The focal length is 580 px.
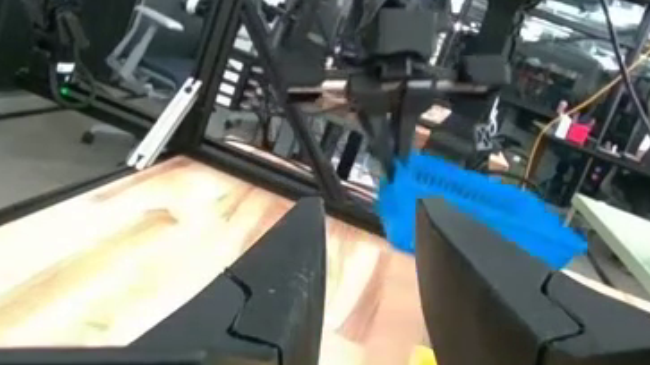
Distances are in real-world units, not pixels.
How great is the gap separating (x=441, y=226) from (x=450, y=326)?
0.016m

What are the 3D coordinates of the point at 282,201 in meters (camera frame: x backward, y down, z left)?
(-0.792, 0.024, 0.057)

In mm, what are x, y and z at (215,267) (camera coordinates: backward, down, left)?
(-553, 78, 101)

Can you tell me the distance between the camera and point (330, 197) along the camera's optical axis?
808 millimetres

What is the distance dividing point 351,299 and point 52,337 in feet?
0.918

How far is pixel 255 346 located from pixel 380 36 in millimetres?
414

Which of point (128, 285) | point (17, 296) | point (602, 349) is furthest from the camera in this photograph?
point (128, 285)

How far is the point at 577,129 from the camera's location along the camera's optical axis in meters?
3.779

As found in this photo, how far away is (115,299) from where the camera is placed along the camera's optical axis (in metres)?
0.449

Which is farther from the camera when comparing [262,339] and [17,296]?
[17,296]

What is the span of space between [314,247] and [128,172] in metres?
0.659

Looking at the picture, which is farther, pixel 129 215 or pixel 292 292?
pixel 129 215

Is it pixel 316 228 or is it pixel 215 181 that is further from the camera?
pixel 215 181

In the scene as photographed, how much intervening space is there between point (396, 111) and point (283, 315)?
0.413 m

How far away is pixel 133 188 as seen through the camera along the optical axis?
2.177ft

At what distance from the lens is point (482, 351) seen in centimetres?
7.9

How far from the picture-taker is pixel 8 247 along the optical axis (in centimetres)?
46.4

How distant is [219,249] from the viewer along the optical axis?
1.931 feet

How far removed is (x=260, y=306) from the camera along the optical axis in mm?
68

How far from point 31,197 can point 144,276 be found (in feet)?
0.538

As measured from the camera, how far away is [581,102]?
148.20 inches

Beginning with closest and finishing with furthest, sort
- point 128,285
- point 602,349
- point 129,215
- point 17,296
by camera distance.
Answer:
point 602,349 → point 17,296 → point 128,285 → point 129,215

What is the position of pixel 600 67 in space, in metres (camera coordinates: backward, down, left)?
(-3.703, -0.746, -1.783)
